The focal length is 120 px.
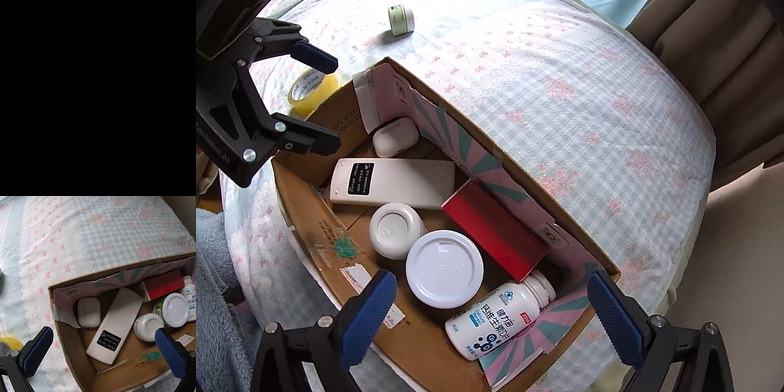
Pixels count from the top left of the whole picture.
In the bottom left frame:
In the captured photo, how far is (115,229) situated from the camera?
0.29 meters

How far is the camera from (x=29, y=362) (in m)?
0.06

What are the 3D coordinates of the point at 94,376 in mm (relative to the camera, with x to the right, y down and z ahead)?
(-8, 152, 187)

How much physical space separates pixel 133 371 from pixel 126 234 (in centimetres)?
31.3

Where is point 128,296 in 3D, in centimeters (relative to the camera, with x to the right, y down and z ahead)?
(6.1, 0.5, 24.0)

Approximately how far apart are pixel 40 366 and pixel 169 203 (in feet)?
3.08

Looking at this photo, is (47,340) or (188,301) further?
(188,301)

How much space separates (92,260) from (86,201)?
0.755 ft

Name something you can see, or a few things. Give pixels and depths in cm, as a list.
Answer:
- cardboard box (73,350): 16.2 cm

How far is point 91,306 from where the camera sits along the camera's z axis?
0.23 meters

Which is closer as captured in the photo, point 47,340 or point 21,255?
point 47,340

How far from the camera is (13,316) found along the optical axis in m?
0.23

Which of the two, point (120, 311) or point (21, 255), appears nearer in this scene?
point (120, 311)

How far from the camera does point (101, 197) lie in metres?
0.32

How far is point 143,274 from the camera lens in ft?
0.68

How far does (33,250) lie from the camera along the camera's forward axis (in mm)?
268

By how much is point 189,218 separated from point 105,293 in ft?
2.07

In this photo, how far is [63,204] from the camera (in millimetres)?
307
